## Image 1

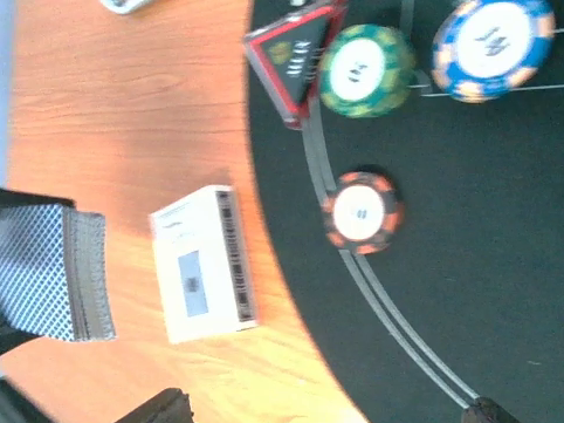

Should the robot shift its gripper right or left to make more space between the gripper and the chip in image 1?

left

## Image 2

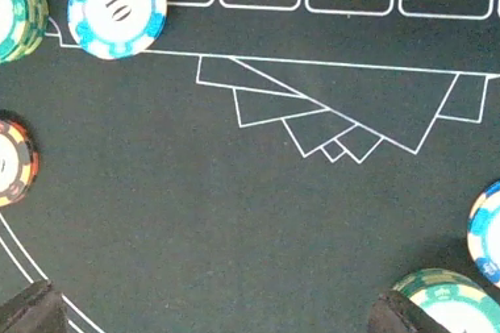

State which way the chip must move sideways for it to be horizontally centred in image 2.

right

